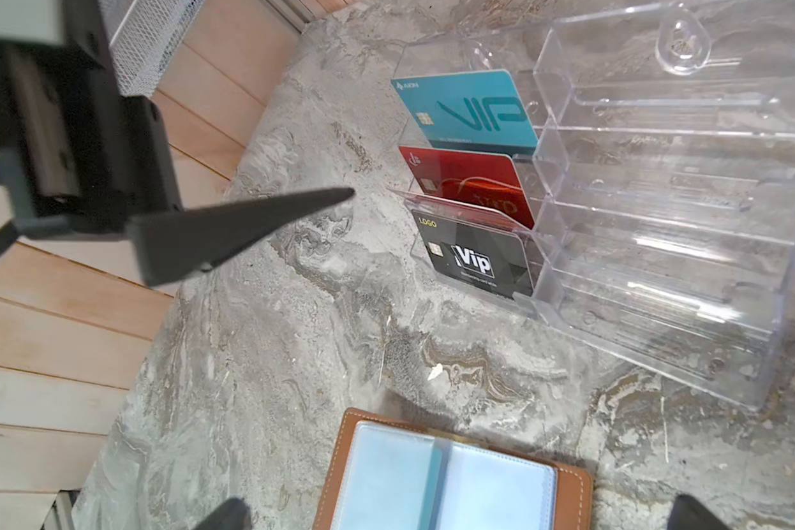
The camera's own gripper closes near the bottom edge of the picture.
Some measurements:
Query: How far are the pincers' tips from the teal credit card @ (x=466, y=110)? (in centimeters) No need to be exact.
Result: approximately 18 centimeters
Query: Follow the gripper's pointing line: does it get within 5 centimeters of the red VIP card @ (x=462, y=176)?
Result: yes
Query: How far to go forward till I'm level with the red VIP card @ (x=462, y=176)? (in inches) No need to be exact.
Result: approximately 7 inches
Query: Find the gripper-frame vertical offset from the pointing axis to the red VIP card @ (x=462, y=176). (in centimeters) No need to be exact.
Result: 3 centimeters up
